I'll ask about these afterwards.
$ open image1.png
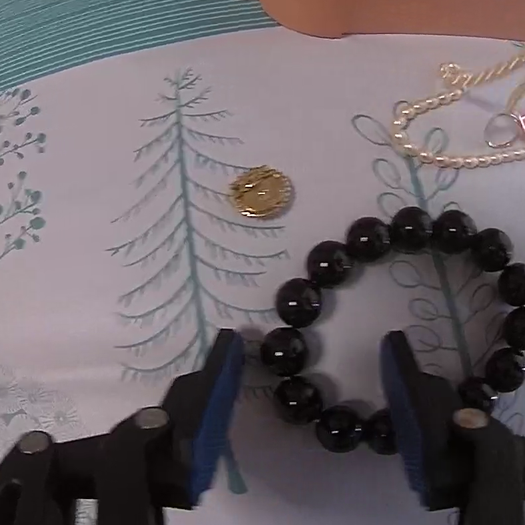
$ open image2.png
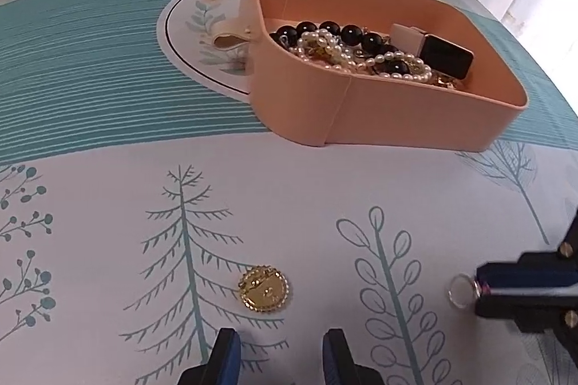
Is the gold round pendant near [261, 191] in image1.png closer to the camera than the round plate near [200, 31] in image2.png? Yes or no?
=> Yes
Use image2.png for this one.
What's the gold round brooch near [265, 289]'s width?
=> 0.02 metres
